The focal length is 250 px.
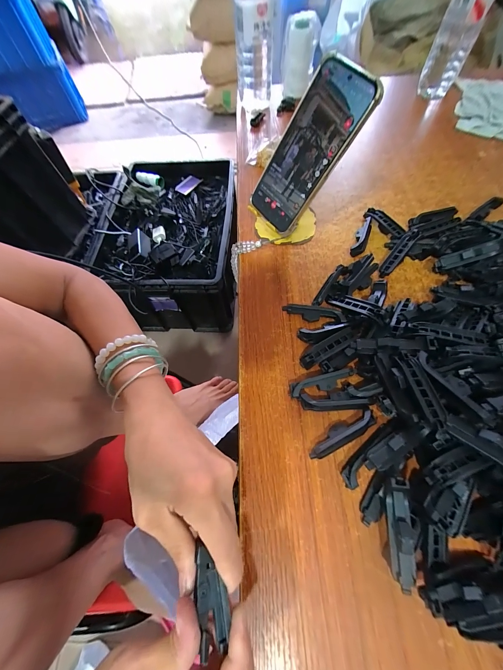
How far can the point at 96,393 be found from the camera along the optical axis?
24.1 cm

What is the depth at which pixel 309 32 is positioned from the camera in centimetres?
49.6

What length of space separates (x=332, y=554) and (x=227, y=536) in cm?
12.0

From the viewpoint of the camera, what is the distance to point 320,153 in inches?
11.50

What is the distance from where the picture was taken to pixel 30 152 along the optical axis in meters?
0.625

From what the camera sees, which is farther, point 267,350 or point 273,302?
point 273,302

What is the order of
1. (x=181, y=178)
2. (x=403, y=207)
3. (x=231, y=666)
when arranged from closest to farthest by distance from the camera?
1. (x=231, y=666)
2. (x=403, y=207)
3. (x=181, y=178)

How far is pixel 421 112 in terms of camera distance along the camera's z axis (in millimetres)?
557

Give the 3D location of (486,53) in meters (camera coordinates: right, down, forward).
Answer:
(0.677, -0.813, 0.726)

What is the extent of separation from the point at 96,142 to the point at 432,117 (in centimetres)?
202.7

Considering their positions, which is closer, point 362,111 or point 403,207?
point 362,111

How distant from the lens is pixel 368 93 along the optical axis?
25.2cm

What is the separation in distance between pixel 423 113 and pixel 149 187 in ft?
2.801

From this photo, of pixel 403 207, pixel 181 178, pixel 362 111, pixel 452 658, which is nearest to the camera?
pixel 452 658

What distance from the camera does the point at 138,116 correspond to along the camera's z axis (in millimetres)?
1744

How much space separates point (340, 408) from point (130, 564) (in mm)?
280

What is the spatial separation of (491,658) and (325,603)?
0.390ft

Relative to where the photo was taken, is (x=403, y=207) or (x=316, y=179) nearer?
(x=316, y=179)

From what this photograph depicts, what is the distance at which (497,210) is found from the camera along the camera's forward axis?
15.57 inches

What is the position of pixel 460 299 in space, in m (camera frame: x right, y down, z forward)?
(0.244, -0.041, 0.294)

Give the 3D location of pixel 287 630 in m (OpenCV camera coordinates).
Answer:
(0.028, 0.228, 0.195)

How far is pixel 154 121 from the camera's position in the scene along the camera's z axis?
5.756 ft

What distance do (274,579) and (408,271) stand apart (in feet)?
1.228
